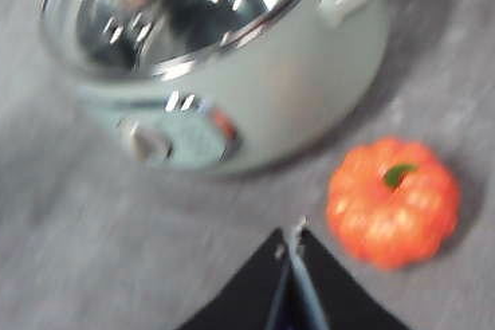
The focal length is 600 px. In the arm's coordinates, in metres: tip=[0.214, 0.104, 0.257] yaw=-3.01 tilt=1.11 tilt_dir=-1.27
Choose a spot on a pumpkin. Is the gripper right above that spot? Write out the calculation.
Pumpkin: pixel (393, 201)
Going straight down, the gripper lands: below the image
Offset right in the image ≈ 0.002 m
Offset up in the image ≈ 0.132 m
Image right, in the arm's axes = (cos(yaw), sin(yaw)) = (cos(-3.01), sin(-3.01)) = (-0.991, -0.131)
Image up, in the arm's axes = (-sin(yaw), cos(yaw)) = (0.131, -0.991)
Move = offset right × image right + offset up × image up = 0.002 × (-0.991, -0.131) + 0.132 × (0.131, -0.991) = (0.015, -0.131) m
New position = tip + move = (0.214, 0.104) + (0.015, -0.131) = (0.229, -0.027) m
Distance to move = √(0.015² + (-0.131)²) = 0.132 m
Lined up (within 0.02 m)? 0.132 ≥ 0.02, so no
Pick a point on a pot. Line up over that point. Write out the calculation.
Pot: pixel (255, 95)
Going straight down, the gripper lands: below the image
Offset right in the image ≈ -0.072 m
Offset up in the image ≈ 0.201 m
Image right, in the arm's axes = (cos(yaw), sin(yaw)) = (cos(-3.01), sin(-3.01)) = (-0.991, -0.131)
Image up, in the arm's axes = (-sin(yaw), cos(yaw)) = (0.131, -0.991)
Move = offset right × image right + offset up × image up = -0.072 × (-0.991, -0.131) + 0.201 × (0.131, -0.991) = (0.098, -0.190) m
New position = tip + move = (0.214, 0.104) + (0.098, -0.190) = (0.312, -0.086) m
Distance to move = √(0.098² + (-0.190)²) = 0.214 m
Lined up before the move (within 0.02 m)? 0.214 ≥ 0.02, so no
